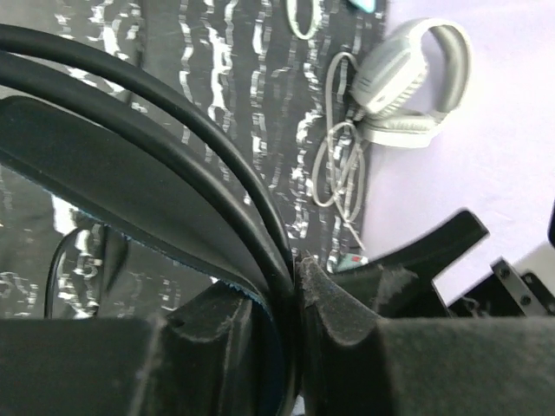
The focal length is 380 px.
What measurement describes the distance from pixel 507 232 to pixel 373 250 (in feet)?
0.758

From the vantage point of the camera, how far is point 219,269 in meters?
0.095

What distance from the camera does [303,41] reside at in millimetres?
434

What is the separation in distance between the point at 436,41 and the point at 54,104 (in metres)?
0.615

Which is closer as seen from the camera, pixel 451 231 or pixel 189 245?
pixel 189 245

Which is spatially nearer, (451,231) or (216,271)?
(216,271)

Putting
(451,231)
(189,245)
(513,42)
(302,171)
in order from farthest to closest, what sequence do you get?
(513,42) > (302,171) > (451,231) > (189,245)

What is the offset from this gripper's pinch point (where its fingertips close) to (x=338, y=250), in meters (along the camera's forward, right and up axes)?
(0.448, 0.097, -0.049)

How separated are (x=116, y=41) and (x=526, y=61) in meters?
0.599

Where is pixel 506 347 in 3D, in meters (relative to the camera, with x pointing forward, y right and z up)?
(0.032, 0.020, -0.012)

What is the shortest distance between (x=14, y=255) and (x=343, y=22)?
47.2cm

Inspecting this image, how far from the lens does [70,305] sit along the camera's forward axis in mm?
246

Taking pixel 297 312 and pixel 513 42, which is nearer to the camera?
pixel 297 312

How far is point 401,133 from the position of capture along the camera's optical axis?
1.800ft

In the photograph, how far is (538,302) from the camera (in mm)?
195

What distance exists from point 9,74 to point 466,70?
64.6 centimetres

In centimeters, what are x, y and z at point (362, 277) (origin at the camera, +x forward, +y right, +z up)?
(23.0, 5.2, -4.3)

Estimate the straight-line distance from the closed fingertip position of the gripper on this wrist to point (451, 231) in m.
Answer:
0.136

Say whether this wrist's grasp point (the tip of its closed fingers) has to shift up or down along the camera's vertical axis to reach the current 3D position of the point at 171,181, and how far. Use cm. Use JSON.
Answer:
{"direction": "up", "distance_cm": 2.6}

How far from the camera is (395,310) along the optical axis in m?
0.254

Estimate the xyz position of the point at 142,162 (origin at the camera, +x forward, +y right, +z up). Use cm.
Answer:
(9.2, -3.3, 1.1)

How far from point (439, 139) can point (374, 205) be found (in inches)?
6.56

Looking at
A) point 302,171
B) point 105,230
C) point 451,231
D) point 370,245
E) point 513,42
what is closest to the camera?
point 451,231

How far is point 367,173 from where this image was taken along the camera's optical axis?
655 mm

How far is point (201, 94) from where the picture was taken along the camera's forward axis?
1.036ft

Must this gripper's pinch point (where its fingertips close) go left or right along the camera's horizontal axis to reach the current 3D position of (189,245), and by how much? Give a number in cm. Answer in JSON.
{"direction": "left", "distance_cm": 2.2}

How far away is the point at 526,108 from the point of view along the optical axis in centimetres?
57.3
